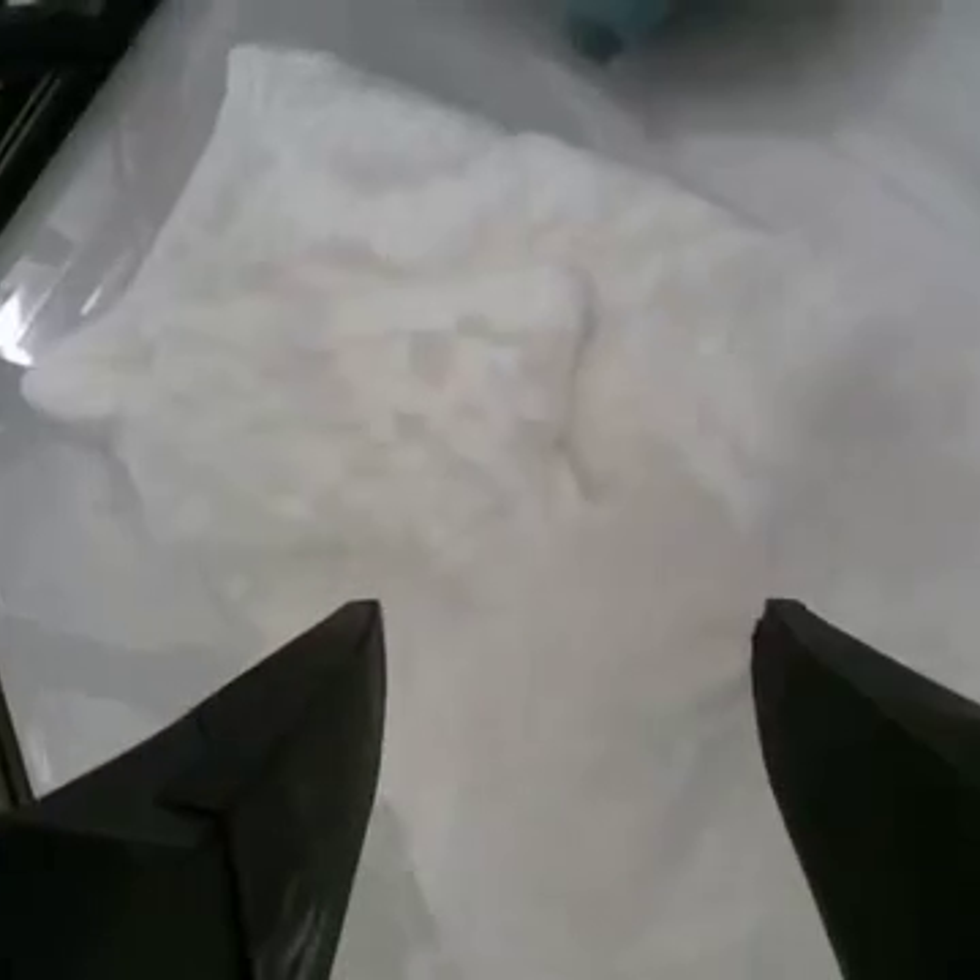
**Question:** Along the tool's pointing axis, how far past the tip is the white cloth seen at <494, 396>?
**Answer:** 17.5 cm

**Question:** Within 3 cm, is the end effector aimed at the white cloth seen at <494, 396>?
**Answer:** yep

